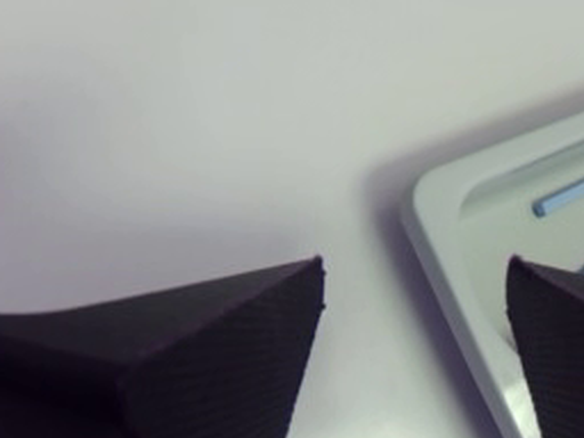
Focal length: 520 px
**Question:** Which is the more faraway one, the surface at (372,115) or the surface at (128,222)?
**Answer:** surface at (372,115)

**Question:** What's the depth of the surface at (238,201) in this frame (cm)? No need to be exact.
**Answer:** 19

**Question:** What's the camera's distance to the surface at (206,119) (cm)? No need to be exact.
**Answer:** 20

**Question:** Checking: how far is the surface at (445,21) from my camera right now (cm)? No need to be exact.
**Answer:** 23

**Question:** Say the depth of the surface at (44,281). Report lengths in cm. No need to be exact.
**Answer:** 17

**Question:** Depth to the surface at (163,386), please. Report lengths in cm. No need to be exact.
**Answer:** 6

